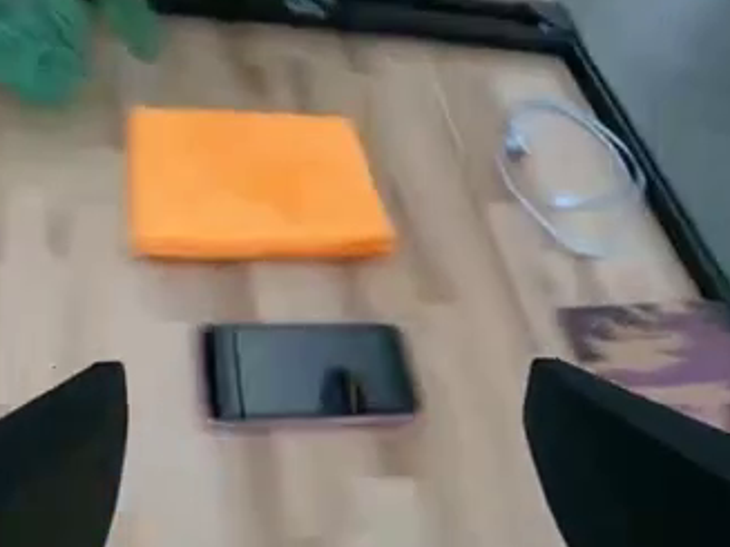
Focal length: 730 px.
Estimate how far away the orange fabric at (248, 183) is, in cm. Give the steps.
Real span ≈ 19.7 cm
Edges: (130, 183), (371, 183)
Apparent span = 371 - 130 = 241 px
Distance from the camera = focal length * real span / apparent span = 730 * 19.7 / 241 = 59.7 cm
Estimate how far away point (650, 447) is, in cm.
7.7
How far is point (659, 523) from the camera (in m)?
0.08
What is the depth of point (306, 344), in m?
0.51
